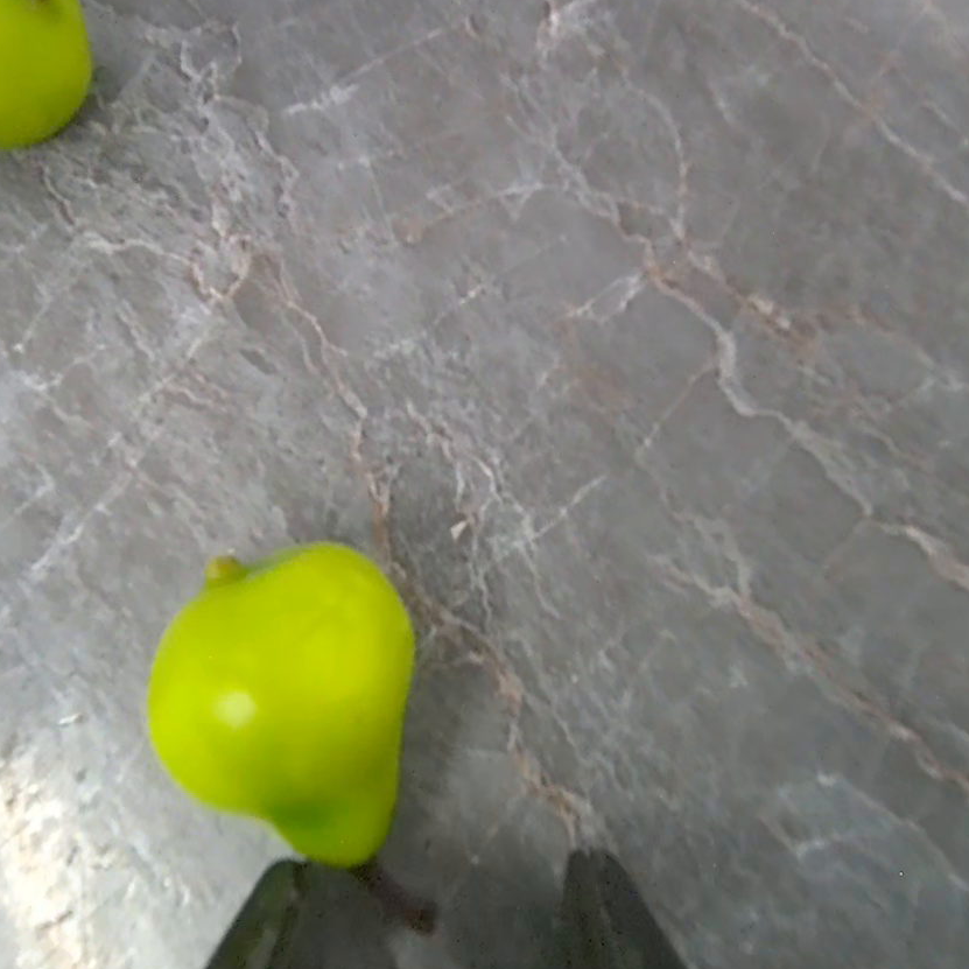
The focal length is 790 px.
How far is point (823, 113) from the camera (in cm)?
12.1
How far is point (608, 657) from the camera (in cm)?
10.5
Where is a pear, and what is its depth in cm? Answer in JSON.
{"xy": [286, 653], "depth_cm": 8.2}
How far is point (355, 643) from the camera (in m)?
0.084
